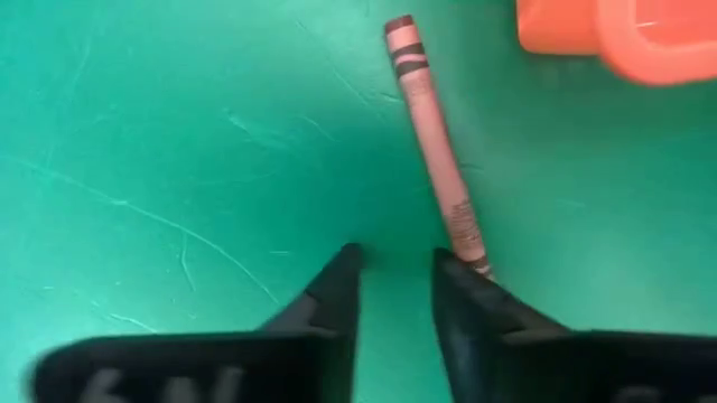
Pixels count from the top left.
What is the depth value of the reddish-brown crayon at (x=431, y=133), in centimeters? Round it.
10 cm.
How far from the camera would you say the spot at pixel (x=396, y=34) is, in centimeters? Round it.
9 cm.
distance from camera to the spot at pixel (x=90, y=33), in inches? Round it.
4 in.
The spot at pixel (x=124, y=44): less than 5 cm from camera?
Nope.
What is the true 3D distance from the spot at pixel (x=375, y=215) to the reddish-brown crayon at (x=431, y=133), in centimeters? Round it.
3 cm.
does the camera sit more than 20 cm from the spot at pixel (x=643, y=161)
Nope.
